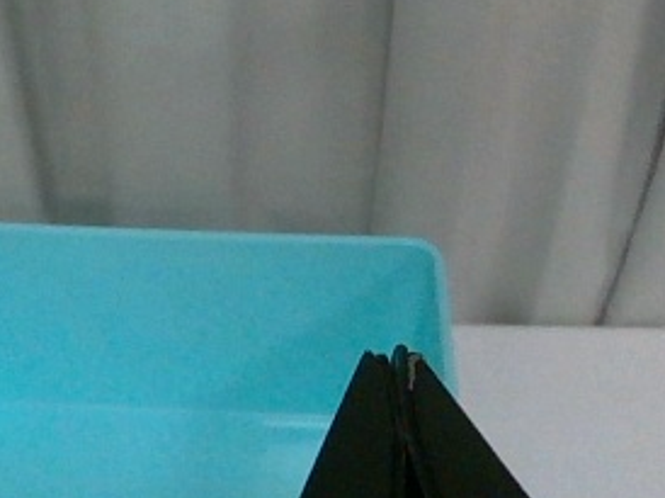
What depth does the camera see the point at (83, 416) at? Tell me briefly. The depth at the point at (83, 416) is 45.4 centimeters.
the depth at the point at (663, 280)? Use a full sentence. The distance from the camera to the point at (663, 280) is 50.4 centimeters.
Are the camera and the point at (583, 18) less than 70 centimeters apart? Yes
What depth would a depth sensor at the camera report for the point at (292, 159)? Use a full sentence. The point at (292, 159) lies at roughly 45.3 centimeters from the camera.
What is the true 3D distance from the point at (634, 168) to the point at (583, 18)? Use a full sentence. The straight-line distance between the point at (634, 168) and the point at (583, 18) is 8.9 centimeters.
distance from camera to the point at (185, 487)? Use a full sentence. In camera coordinates, the point at (185, 487) has a depth of 42.7 centimeters.
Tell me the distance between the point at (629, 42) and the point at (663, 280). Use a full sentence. The point at (629, 42) and the point at (663, 280) sit about 14.3 centimeters from each other.
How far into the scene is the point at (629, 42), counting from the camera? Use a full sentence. The photo places the point at (629, 42) at a depth of 41.4 centimeters.
